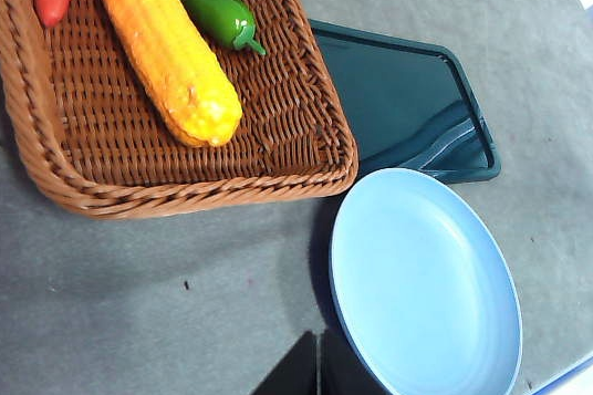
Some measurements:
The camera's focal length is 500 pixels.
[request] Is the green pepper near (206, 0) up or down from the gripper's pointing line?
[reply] In the end effector's frame, the vertical direction toward the green pepper near (206, 0) is up.
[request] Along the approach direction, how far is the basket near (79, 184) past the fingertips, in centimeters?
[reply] Depth-wise, along the approach, the basket near (79, 184) lies in front of the fingers by 11.1 centimeters.
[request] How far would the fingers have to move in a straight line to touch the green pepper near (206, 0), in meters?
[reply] Measured from the fingertips, the green pepper near (206, 0) is 0.301 meters away.
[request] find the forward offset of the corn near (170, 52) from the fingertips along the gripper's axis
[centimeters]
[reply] The approach-axis offset between the TCP and the corn near (170, 52) is 20.4 centimeters.
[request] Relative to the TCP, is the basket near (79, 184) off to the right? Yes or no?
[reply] No.
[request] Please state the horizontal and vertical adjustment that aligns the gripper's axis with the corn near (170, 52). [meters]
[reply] The sideways and vertical offset from the gripper's axis to the corn near (170, 52) is 0.087 meters left and 0.061 meters up.
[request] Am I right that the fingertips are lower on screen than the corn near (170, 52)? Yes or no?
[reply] Yes.
